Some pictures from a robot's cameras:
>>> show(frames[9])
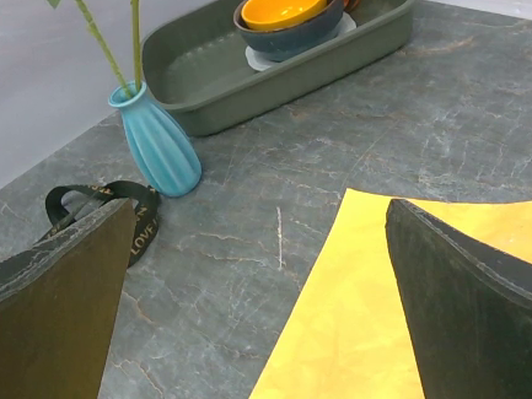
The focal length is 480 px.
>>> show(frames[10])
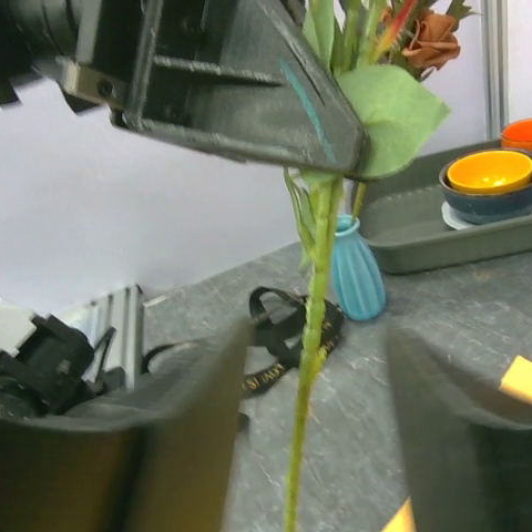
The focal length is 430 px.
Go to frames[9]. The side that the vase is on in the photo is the left.
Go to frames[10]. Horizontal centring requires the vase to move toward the left.
